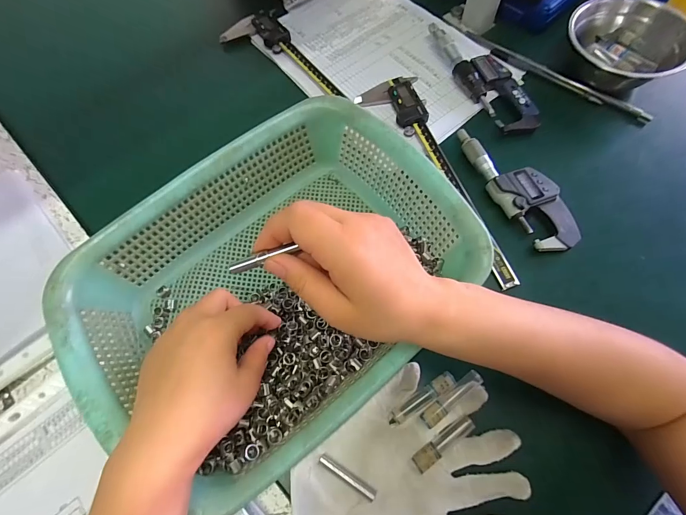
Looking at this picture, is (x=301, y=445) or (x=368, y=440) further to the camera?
(x=368, y=440)

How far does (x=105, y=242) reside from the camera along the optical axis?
0.264 metres

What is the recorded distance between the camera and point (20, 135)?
0.414 m

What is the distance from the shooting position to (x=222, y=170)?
0.290 metres

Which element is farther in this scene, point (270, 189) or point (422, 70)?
point (422, 70)

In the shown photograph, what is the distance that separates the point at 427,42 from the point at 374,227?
360mm

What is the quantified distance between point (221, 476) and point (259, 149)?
0.254 m

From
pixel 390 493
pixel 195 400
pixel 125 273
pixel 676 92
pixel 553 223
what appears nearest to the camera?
pixel 195 400

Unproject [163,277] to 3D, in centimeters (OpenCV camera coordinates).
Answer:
(-17.1, 1.9, 32.1)

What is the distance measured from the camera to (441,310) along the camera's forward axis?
0.676ft

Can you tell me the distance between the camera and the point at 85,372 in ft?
0.760

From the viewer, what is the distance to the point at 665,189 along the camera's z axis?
346mm

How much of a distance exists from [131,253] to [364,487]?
0.269 m

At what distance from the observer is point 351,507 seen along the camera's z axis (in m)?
0.257

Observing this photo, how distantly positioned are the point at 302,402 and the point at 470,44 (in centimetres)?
45.8

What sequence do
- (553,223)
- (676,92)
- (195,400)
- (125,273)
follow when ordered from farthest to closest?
(676,92) → (553,223) → (125,273) → (195,400)

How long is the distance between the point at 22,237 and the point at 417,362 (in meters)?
0.420

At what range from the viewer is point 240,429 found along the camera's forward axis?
24.8 cm

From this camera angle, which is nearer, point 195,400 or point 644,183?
point 195,400

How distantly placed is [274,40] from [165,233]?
12.14 inches

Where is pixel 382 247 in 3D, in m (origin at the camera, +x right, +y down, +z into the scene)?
(0.023, -0.006, 0.196)

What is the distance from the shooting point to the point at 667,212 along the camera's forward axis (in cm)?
33.9

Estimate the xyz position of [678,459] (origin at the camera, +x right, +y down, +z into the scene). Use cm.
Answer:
(20.7, 12.5, 20.6)
